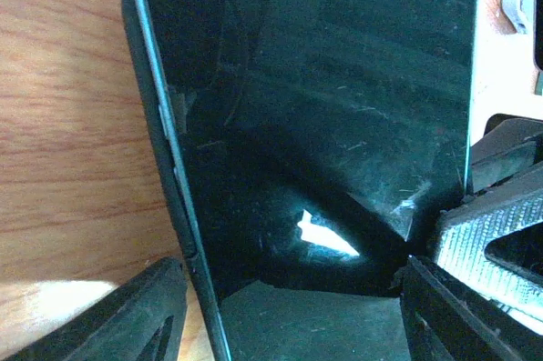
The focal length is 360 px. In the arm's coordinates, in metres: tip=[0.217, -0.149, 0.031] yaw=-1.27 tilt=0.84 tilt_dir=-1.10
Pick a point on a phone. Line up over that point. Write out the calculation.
Phone: pixel (304, 78)
Going straight down, the gripper lands at: (288, 275)
Offset right in the picture: about 0.004 m
Offset up in the picture: about 0.052 m
Picture right, in the arm's axes = (cos(yaw), sin(yaw)) = (cos(-1.27), sin(-1.27)) = (0.296, -0.955)
Picture up, in the arm's axes = (-sin(yaw), cos(yaw)) = (0.955, 0.296)
Move = offset right * picture right + offset up * picture up = 0.004 * (0.296, -0.955) + 0.052 * (0.955, 0.296) = (0.051, 0.012) m
Goal = tip + move = (0.217, -0.149) + (0.051, 0.012) = (0.268, -0.137) m
Length of the move = sqrt(0.051^2 + 0.012^2) = 0.052 m
Lined up before moving (within 0.02 m)? 0.052 >= 0.02, so no
